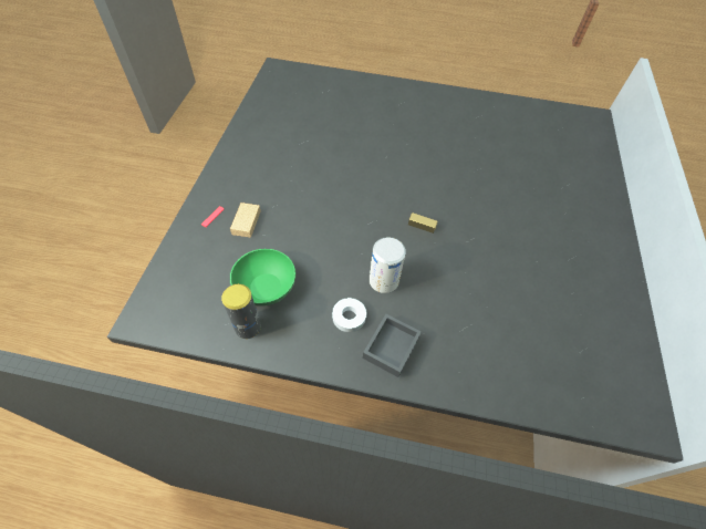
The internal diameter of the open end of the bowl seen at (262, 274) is 13.1 centimeters.
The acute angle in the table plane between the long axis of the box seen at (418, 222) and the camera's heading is 71 degrees.
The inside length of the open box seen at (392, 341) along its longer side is 8.5 centimeters.
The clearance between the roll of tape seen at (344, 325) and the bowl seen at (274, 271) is 9.7 centimeters.
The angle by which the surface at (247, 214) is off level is 0 degrees.
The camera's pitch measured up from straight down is 34 degrees.
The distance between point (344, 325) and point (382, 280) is 12.3 centimeters.
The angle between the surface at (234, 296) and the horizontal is 0 degrees.
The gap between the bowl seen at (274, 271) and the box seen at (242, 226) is 8.2 centimeters.
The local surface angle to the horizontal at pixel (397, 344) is 0 degrees.
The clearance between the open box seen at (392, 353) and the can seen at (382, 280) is 6.4 centimeters.
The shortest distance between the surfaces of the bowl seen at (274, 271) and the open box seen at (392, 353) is 19.5 centimeters.
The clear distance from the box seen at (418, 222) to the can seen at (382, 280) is 14.3 centimeters.
